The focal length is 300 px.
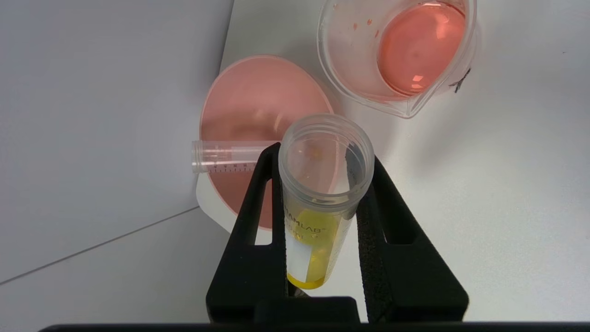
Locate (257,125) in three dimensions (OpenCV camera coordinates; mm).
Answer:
(-37, -41, 320)

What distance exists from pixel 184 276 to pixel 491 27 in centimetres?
53.9

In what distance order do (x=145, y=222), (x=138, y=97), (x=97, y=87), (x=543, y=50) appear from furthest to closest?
1. (x=145, y=222)
2. (x=138, y=97)
3. (x=97, y=87)
4. (x=543, y=50)

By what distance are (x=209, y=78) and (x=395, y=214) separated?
32.0 cm

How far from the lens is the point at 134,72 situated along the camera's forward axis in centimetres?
28.0

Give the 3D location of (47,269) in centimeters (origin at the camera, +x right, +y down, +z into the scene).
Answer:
(-25.1, 10.9, 30.3)

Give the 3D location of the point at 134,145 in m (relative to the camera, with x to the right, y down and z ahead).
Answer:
(-0.170, -0.019, 0.319)

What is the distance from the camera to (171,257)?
0.464 m

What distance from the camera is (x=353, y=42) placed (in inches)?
8.39

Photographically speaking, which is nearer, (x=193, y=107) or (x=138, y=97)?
(x=138, y=97)

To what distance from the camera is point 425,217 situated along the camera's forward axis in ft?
0.885

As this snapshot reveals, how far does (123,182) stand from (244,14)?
0.230 meters

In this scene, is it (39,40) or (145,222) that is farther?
(145,222)

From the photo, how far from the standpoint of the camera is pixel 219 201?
41.3 centimetres

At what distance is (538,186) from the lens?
0.219 m

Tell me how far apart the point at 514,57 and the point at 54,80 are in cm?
34.8

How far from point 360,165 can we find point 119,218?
0.337 metres

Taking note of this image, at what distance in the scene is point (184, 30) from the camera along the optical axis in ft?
0.987

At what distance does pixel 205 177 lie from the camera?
0.418 meters

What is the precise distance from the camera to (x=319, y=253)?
0.129 m

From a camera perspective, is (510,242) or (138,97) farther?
(138,97)

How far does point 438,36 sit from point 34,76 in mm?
311

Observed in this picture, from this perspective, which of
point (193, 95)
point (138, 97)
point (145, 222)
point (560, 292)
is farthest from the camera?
point (145, 222)
